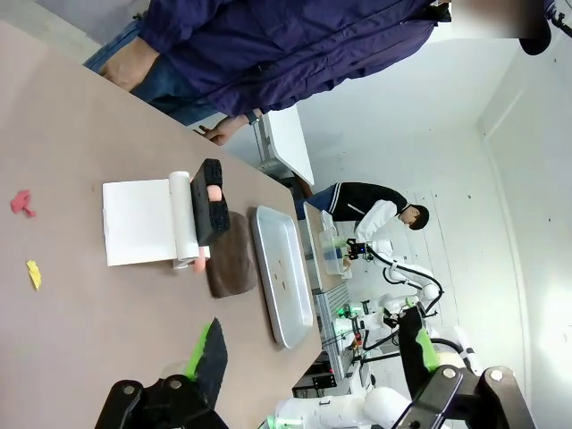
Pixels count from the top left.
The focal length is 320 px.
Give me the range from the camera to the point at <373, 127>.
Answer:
3.32 meters
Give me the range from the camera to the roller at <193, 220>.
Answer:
0.38 meters
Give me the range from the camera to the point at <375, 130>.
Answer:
3.41 meters
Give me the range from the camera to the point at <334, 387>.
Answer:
1.98 meters
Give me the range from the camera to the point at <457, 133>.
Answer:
3.40 meters
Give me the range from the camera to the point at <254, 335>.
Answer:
0.64 meters
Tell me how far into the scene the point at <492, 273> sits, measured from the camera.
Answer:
3.12 meters
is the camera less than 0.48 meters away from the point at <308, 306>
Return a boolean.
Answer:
false
